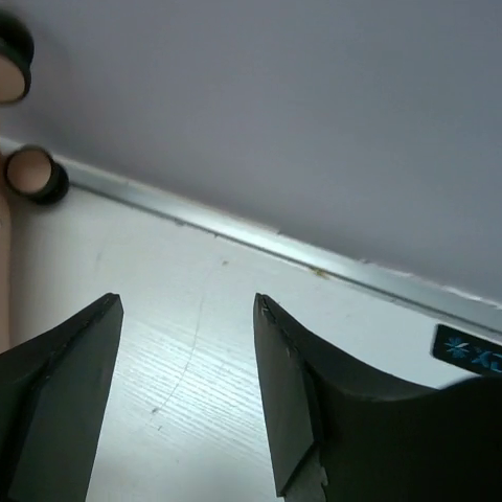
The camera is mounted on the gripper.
Question: To bring the wheel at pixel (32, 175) and the gripper together by moving only the wheel, which way should it go in the camera view: left or right?
A) right B) left
Answer: A) right

Question: Drag the wheel horizontally toward the nearest side edge of the frame. Which of its sides is at the back, right or left?
A) right B) left
Answer: A) right

